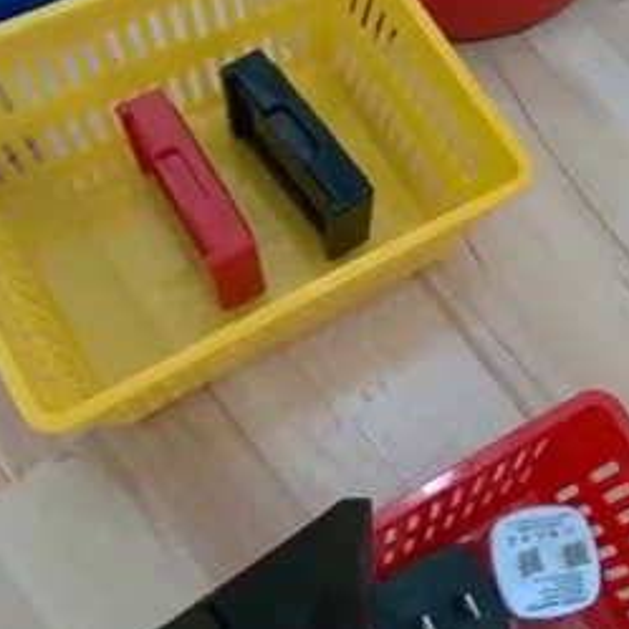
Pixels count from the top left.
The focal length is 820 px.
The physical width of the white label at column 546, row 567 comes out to 3 cm.
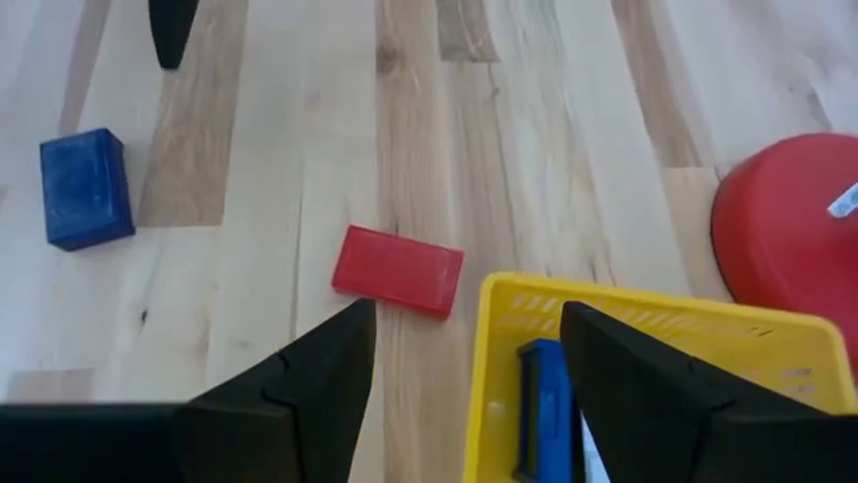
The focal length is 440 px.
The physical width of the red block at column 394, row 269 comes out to 3 cm.
